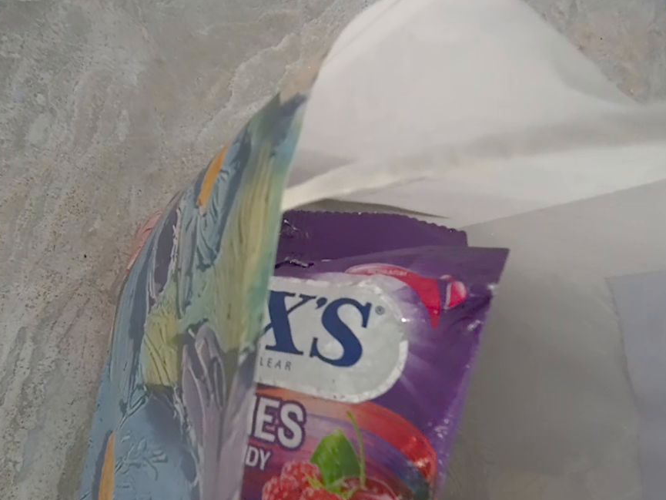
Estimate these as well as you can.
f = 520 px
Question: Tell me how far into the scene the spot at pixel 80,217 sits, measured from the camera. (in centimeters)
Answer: 30.9 cm

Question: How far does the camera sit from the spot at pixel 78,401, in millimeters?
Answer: 289 mm

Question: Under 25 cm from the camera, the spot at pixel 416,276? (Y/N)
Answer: Y

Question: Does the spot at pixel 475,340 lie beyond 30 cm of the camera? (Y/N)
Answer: N

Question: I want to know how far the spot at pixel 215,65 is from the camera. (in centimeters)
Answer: 38.7 cm

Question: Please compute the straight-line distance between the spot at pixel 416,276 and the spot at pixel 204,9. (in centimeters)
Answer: 32.1 cm

